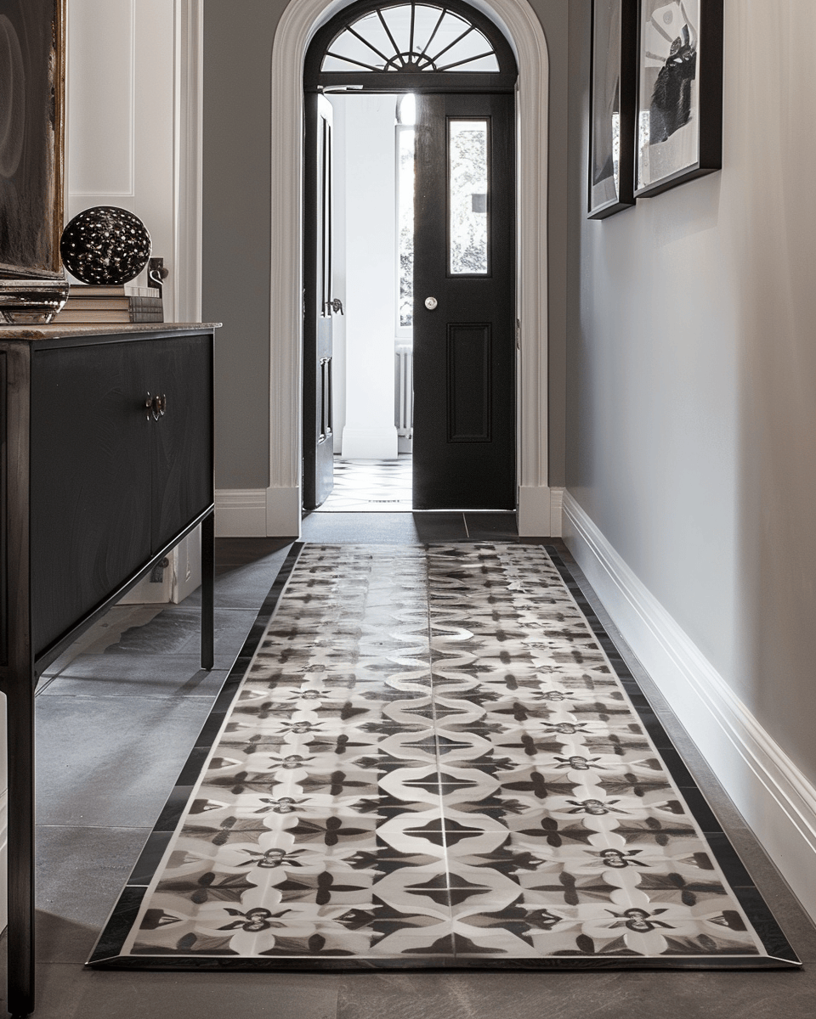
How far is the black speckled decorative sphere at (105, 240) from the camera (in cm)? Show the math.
Edge pixels: (59, 247), (151, 247)
Physical size ≈ 23.6 cm
Apparent size = 151 - 59 = 92 px
Focal length ≈ 1140 px
Depth = focal length · physical size / apparent size = 1140 · 23.6 / 92 = 292.4 cm
